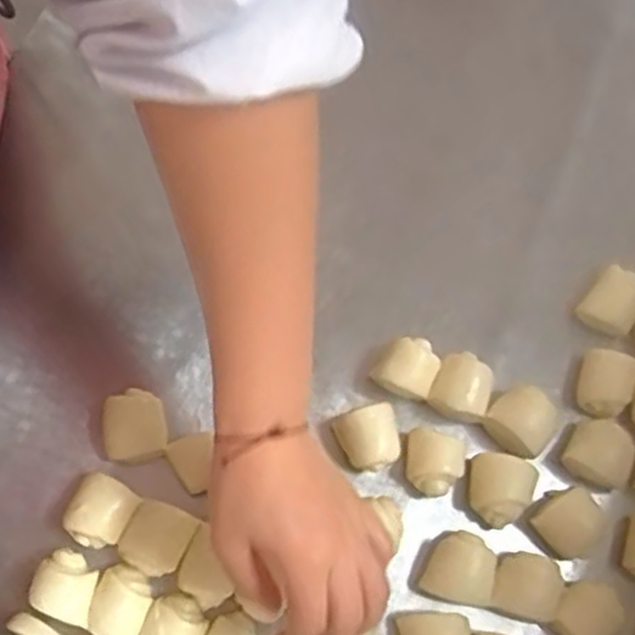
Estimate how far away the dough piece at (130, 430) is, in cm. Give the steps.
Edges: (135, 388), (135, 463)
Physical size ≈ 4.9 cm
Apparent size = 463 - 388 = 75 px
Focal length ≈ 780 px
Distance from the camera = focal length · physical size / apparent size = 780 · 4.9 / 75 = 51.0 cm
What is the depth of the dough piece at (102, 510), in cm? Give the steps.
Edges: (117, 479), (79, 544)
Physical size ≈ 4.7 cm
Apparent size = √((117 - 79)² + (544 - 479)²) = 75 px
Distance from the camera = focal length · physical size / apparent size = 780 · 4.7 / 75 = 48.9 cm
